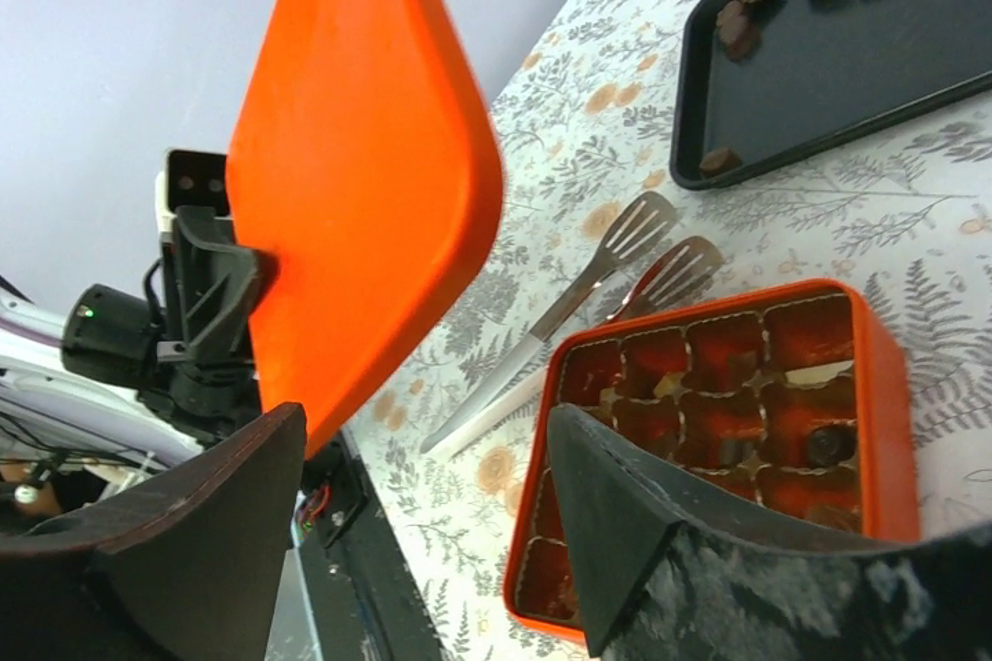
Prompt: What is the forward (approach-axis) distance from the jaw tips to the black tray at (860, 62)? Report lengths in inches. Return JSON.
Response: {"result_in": 12.5}

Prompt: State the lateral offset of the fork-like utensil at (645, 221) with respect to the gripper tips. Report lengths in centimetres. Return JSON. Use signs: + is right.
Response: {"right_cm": 16.5}

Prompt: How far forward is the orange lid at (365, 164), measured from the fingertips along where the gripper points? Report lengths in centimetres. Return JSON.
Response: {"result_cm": 7.9}

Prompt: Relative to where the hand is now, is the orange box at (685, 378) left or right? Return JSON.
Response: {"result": "right"}

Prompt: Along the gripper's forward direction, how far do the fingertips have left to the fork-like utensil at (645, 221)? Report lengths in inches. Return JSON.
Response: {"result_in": 10.9}

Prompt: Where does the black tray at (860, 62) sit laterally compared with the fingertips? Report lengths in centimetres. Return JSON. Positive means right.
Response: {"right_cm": 29.2}

